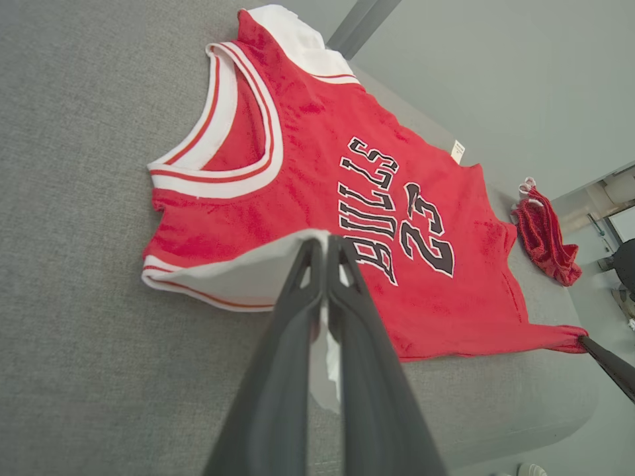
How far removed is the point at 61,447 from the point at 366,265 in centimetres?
22.0

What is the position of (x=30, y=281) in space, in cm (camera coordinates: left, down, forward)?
(13.7, 2.1, 14.8)

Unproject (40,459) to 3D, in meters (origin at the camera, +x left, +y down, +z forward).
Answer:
(0.125, 0.100, 0.138)

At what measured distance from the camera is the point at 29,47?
18.2 centimetres

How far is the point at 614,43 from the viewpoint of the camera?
73.4 centimetres

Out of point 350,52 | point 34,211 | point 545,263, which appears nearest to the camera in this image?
point 34,211

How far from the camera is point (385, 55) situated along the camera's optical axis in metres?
0.753

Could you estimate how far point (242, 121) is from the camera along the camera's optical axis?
0.256m

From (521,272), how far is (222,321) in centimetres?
45.8

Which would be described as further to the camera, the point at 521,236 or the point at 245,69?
the point at 521,236

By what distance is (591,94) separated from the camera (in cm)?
86.5

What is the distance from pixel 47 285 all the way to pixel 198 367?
8.7 cm

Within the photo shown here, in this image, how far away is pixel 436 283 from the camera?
0.323 m

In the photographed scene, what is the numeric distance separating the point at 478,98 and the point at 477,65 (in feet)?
0.339

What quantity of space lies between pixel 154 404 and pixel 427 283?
24.6 cm

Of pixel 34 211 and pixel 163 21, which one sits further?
pixel 163 21

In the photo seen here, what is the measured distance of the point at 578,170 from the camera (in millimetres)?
1155

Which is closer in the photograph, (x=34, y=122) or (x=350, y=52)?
(x=34, y=122)

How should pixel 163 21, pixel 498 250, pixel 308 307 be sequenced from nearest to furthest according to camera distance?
pixel 308 307
pixel 163 21
pixel 498 250

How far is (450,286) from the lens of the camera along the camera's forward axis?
1.102ft

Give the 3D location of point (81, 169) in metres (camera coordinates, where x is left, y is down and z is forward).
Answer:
(0.133, -0.038, 0.175)

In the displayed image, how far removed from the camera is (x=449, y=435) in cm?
29.2

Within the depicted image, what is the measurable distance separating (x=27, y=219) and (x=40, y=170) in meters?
0.028
